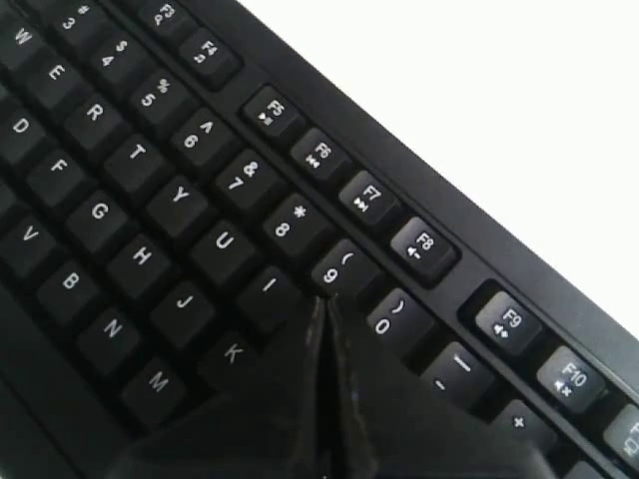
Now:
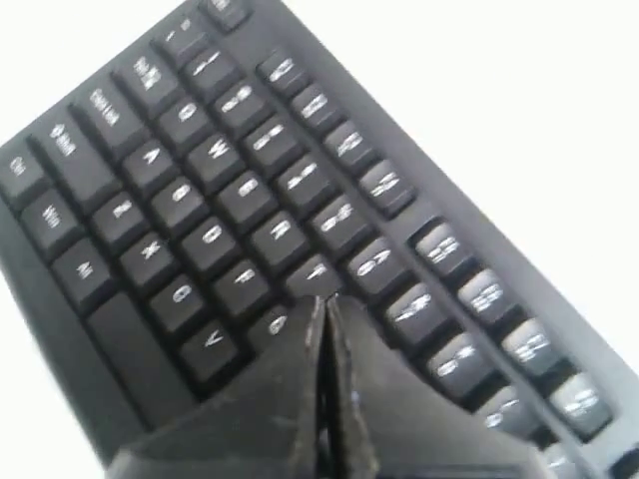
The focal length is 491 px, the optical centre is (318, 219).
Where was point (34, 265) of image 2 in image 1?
out of view
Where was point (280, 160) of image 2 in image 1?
[91, 37]
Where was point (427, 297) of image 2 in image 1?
[256, 164]
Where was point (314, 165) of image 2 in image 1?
[128, 38]
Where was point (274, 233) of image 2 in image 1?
[88, 116]
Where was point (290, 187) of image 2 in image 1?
[103, 64]
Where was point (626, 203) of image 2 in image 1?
[480, 59]
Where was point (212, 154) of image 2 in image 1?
[17, 39]
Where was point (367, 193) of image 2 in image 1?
[188, 61]
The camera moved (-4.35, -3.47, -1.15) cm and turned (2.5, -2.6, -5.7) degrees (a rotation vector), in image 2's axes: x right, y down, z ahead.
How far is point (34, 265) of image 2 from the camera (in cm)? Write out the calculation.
In image 1: out of view, so can't triangulate
Depth by eye: about 17.5 cm
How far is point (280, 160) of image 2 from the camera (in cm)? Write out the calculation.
In image 1: (91, 37)
Lens distortion: small
Corrected for the turn = (91, 37) rotated by (-2.5, 2.6, 5.7) degrees = (138, 44)
Parallax in x = 138 - 280 = -142 px
Pixels from centre = 138 - 318 = -180 px
Depth = (focal length * move right - pixels from centre * move ahead) / parallax = (491 * (-4.35) - (-180) * (-1.15)) / (-142) = (-2135.85 - 207) / (-142) = -2342.85 / (-142) = 16.5 cm
